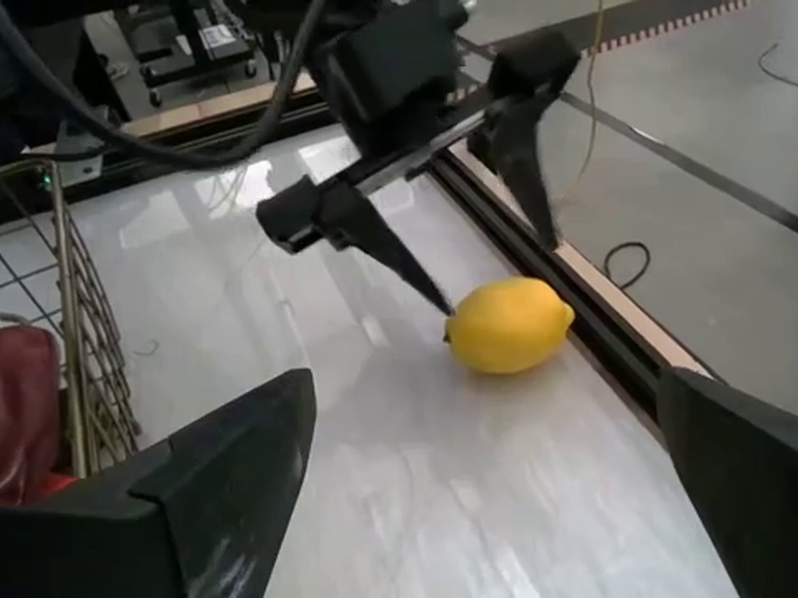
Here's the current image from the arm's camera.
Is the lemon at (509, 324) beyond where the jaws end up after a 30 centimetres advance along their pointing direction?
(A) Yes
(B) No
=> B
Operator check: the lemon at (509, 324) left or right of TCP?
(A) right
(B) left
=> A
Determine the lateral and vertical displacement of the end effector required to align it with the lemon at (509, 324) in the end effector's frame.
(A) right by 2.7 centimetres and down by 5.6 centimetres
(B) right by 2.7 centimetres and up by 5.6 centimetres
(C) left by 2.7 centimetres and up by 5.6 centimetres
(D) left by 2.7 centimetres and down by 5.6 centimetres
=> A
